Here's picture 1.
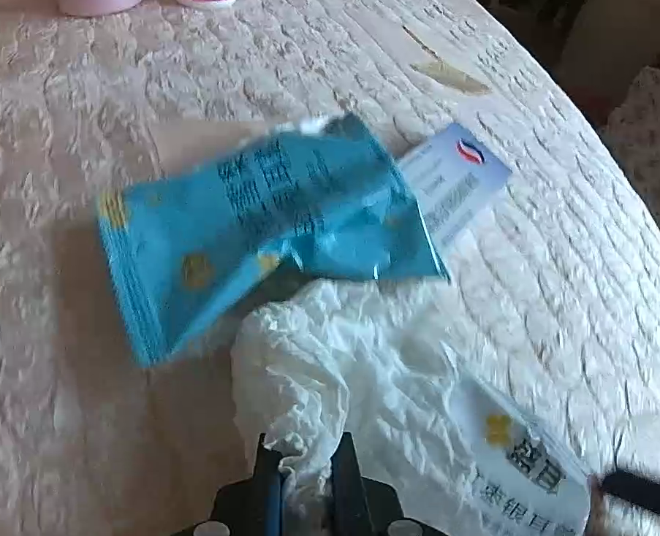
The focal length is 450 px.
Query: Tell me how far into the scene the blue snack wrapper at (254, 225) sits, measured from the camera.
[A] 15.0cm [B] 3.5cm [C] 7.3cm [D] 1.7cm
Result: A
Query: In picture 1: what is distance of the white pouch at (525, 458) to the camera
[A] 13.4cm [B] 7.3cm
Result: A
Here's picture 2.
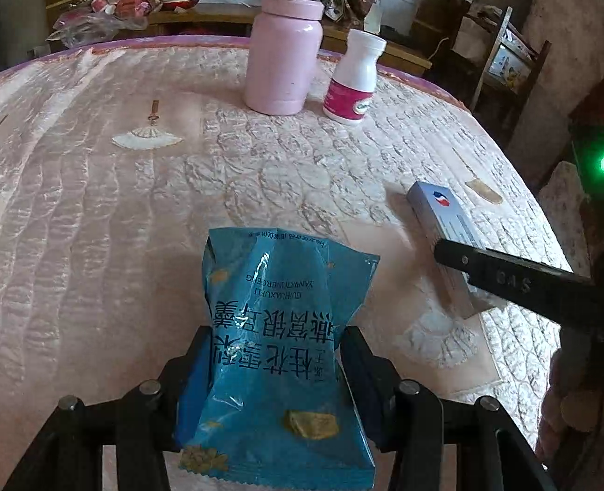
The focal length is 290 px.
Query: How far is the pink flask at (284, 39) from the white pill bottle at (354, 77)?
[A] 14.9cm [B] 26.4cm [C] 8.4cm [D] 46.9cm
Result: C
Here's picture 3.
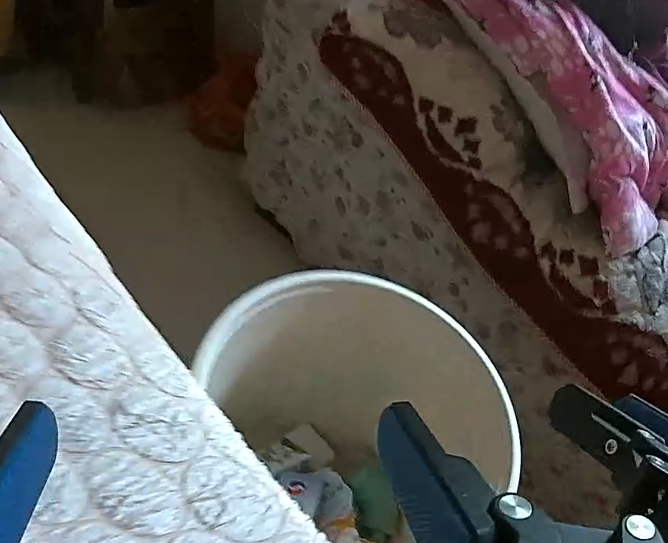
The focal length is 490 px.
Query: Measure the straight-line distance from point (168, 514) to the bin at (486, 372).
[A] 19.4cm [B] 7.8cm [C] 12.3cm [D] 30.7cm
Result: D
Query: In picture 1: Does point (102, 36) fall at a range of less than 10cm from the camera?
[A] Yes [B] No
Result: B
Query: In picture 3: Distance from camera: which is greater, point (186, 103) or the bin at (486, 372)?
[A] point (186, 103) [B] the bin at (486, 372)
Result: A
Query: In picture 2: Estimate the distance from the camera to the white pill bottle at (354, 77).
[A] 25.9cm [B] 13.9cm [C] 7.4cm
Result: A
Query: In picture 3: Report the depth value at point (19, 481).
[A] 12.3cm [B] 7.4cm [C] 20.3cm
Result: B
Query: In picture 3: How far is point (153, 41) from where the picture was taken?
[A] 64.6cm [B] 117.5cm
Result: B
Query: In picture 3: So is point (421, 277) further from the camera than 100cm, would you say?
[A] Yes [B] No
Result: B
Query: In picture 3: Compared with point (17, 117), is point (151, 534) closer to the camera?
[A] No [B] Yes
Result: B
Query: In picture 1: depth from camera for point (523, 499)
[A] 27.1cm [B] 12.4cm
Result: B
